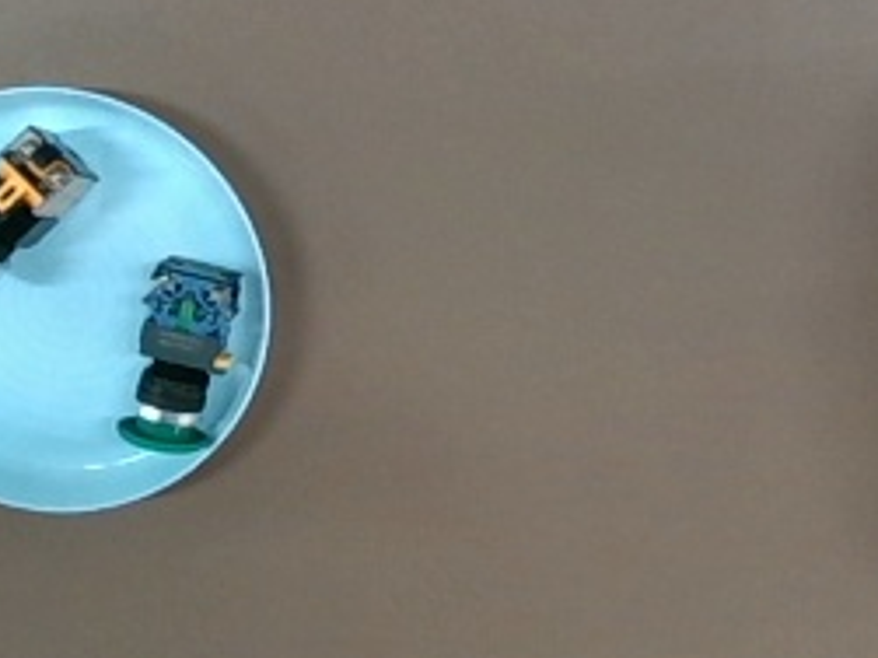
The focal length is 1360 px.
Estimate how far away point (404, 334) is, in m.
0.595
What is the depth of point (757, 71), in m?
0.580
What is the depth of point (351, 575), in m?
0.611
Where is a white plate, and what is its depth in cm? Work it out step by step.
Position in the image: (8, 383)
Edges: (50, 89), (50, 509)
Apparent size = 509 - 89 = 420 px
Actual size ~ 18.3 cm
Depth = focal length * actual size / apparent size = 1360 * 18.3 / 420 = 59.3 cm
